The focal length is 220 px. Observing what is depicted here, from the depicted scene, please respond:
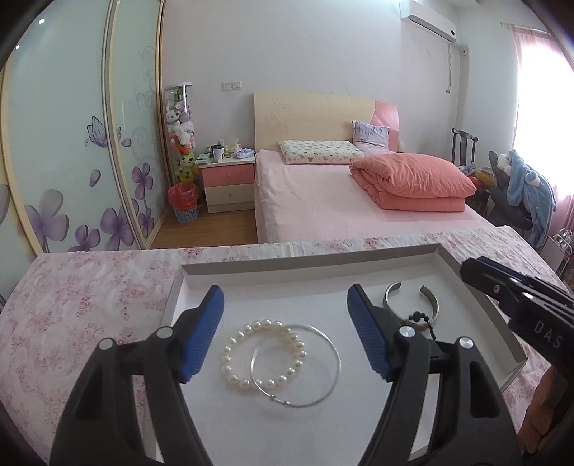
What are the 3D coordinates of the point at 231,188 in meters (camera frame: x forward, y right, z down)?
(1.783, -0.459, -0.385)

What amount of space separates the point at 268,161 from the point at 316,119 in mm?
674

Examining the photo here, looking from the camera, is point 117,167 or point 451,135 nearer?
point 117,167

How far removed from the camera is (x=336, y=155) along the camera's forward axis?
1.594 m

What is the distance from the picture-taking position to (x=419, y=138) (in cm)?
211.7

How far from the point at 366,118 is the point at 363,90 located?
12.27 inches

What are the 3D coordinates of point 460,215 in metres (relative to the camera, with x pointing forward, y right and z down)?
(1.026, 1.059, -0.113)

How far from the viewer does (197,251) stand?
0.285m

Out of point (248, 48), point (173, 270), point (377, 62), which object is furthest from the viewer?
point (377, 62)

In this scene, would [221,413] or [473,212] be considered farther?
[473,212]

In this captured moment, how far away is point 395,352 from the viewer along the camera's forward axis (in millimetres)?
65

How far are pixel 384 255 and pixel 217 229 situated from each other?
156.2 cm

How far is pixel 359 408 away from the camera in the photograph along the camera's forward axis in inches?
4.83

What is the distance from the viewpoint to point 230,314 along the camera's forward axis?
0.656 feet

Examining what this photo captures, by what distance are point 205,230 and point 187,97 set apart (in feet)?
3.855

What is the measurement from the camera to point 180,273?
8.02 inches

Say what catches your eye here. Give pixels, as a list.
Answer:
- silver cuff bracelet [411,301]
- thin silver bangle [296,365]
- white tray [477,297]
- pearl bracelet [263,352]

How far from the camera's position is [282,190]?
1.208 meters
